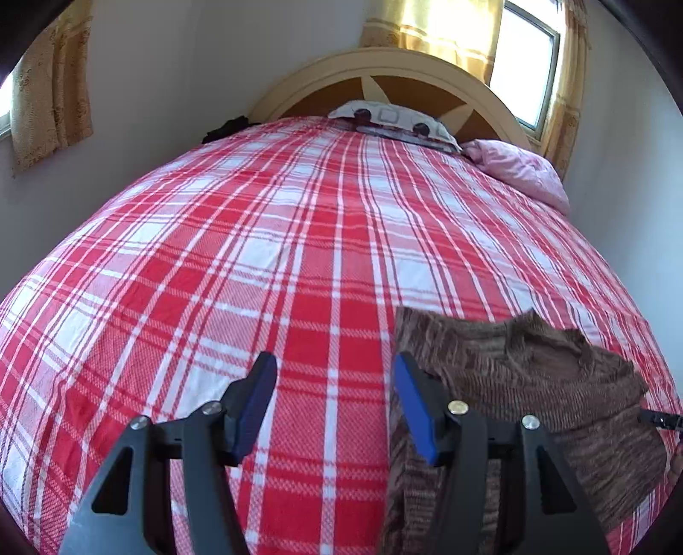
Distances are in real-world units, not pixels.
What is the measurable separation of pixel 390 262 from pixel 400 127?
3.378 ft

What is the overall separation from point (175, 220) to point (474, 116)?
5.292 ft

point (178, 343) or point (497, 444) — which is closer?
point (497, 444)

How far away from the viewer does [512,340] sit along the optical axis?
0.208 meters

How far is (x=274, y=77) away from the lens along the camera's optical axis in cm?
113.2

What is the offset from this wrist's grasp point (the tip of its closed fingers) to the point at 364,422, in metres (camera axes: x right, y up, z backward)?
(0.020, -0.053, -0.026)

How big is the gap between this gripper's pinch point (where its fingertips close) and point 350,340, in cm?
7.6

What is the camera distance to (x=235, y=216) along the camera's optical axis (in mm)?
321

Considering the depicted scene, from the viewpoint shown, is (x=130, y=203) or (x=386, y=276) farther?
(x=130, y=203)

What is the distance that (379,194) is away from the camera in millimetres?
458

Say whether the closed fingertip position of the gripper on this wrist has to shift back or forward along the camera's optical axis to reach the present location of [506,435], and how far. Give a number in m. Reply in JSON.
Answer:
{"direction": "back", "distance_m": 0.069}

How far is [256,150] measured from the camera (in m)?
0.593

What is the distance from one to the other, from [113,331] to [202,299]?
9.2 cm

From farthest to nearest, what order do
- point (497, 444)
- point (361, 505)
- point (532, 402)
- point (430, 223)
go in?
1. point (430, 223)
2. point (532, 402)
3. point (361, 505)
4. point (497, 444)

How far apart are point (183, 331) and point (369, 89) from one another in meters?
1.532

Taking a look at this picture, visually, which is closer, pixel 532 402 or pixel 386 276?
pixel 532 402

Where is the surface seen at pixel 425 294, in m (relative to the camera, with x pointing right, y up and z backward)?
(0.092, -0.004, -0.251)

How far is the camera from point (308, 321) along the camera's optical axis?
0.214 metres

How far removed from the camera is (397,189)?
50.0 centimetres

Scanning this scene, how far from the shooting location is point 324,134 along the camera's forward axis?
0.847 metres

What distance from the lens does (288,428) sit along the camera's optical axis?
148 millimetres

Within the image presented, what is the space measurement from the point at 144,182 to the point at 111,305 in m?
0.386

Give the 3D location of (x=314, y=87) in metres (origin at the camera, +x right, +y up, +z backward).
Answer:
(-0.109, 1.162, -1.156)

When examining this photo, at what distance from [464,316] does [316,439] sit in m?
0.182

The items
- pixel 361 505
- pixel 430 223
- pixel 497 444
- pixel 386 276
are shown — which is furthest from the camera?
pixel 430 223

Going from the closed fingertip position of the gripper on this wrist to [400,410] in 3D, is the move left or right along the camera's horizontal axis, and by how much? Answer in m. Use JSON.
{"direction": "right", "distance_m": 0.044}

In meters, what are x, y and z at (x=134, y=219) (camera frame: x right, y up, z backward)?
(-0.291, 0.104, -0.290)
